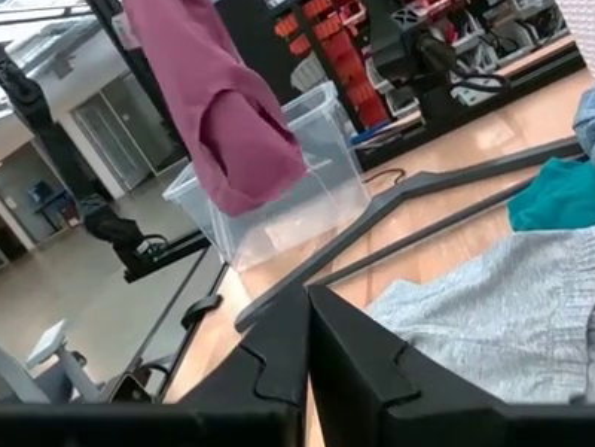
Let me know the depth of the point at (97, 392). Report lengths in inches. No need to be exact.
65 inches
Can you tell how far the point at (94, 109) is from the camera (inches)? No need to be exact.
198 inches
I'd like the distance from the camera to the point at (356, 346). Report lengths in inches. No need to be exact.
3 inches
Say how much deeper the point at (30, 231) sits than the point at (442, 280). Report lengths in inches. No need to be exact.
180 inches
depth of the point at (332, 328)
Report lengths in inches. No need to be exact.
3 inches
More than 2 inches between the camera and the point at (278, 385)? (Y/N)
Y
